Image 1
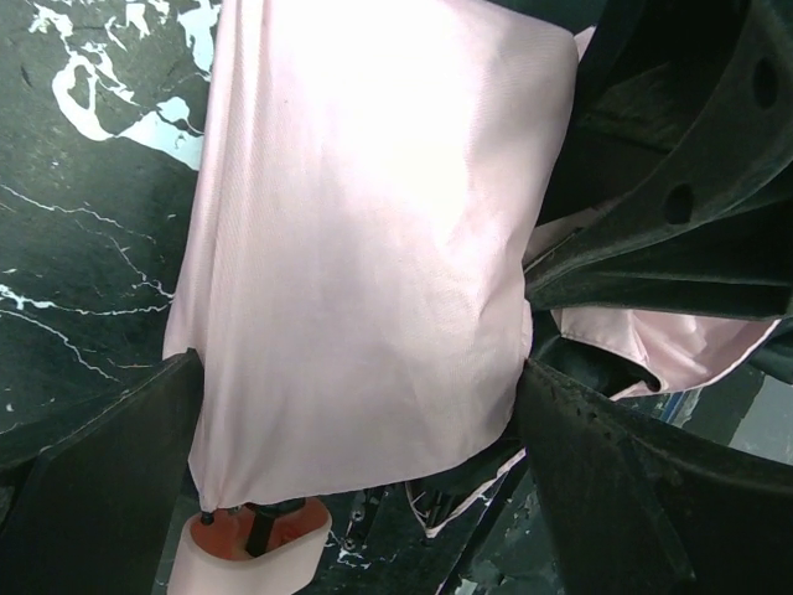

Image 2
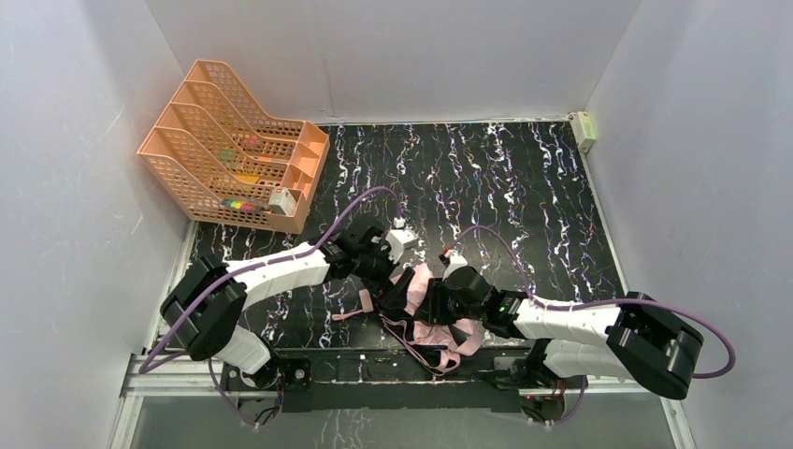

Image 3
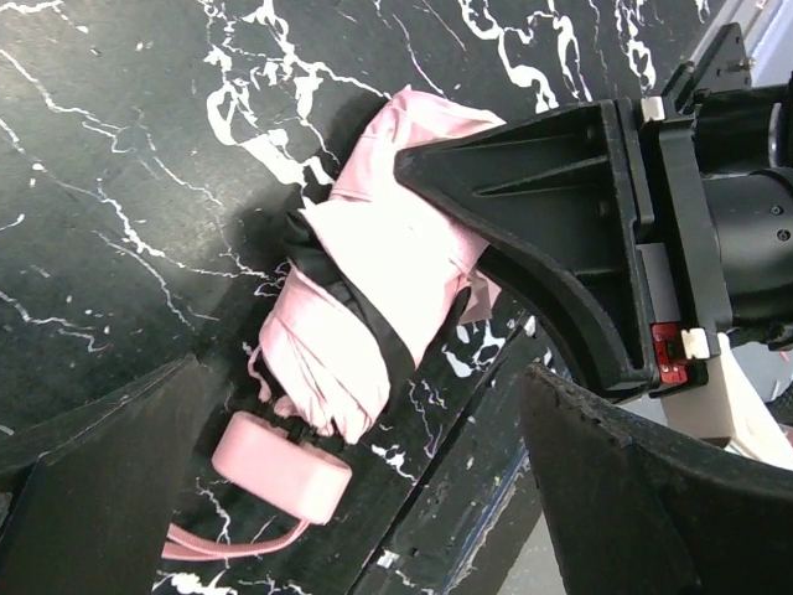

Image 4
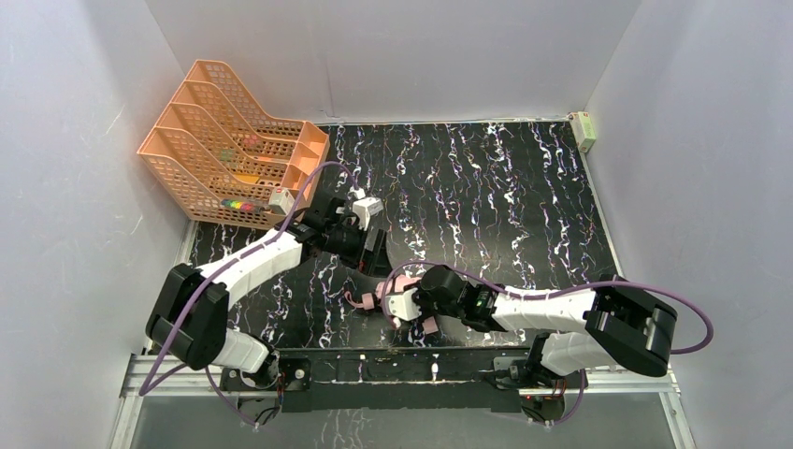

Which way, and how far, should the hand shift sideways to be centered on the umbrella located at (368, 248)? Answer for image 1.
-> 0.004 m to the right
